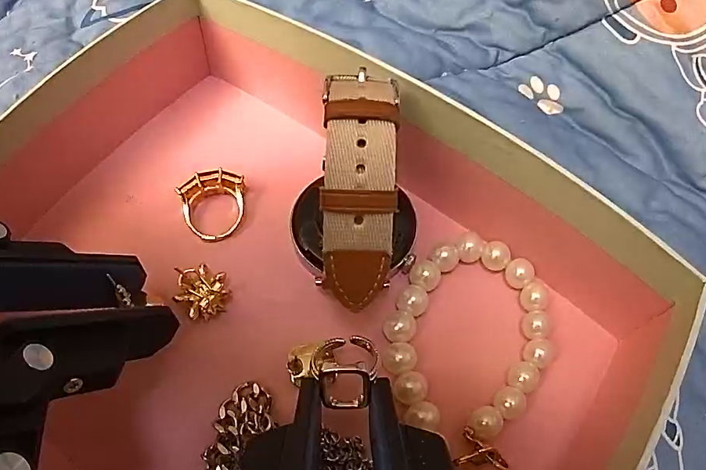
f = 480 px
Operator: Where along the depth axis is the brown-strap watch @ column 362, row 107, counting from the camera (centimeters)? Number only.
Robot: 10.7
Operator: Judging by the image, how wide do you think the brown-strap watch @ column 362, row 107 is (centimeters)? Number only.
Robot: 1.7
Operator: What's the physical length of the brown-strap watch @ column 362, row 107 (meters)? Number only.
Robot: 0.062
